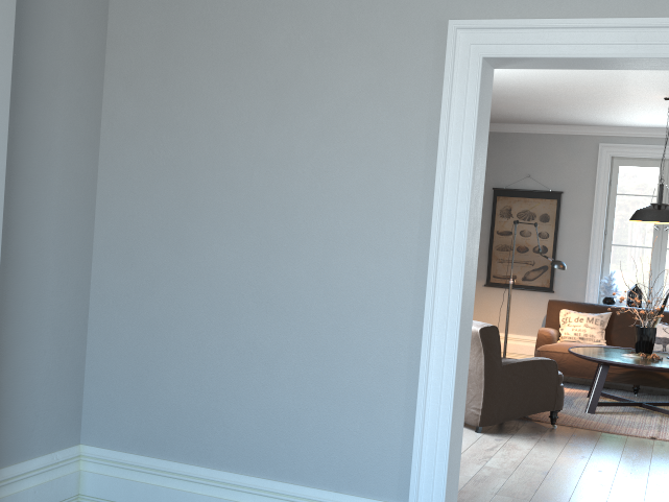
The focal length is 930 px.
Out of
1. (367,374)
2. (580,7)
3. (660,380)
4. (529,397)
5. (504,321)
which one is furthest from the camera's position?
(504,321)

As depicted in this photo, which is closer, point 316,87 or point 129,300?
point 316,87

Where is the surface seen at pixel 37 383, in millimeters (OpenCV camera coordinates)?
(-1222, 545, 3770)

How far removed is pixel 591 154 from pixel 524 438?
4.64 meters

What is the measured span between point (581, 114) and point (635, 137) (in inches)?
43.1

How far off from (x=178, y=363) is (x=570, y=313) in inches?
258

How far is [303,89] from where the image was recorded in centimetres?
371

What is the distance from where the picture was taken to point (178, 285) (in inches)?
154

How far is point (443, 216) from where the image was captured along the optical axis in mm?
3482

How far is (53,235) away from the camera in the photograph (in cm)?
380

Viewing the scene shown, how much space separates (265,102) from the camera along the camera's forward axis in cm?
377

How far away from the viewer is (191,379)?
3.89m

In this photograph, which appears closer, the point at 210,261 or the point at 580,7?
the point at 580,7

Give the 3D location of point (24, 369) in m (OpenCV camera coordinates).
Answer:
(-1.25, 0.48, 3.69)

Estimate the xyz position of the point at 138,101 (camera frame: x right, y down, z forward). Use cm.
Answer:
(-84, -64, 398)

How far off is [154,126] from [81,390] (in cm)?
121

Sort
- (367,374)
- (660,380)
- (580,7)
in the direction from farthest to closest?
(660,380), (367,374), (580,7)

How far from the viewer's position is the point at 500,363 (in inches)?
265

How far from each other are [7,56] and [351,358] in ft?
5.47

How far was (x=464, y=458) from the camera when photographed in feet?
19.3

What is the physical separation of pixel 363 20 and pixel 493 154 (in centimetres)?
728

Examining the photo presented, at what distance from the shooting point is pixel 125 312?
3999mm

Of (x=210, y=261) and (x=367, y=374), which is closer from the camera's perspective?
(x=367, y=374)
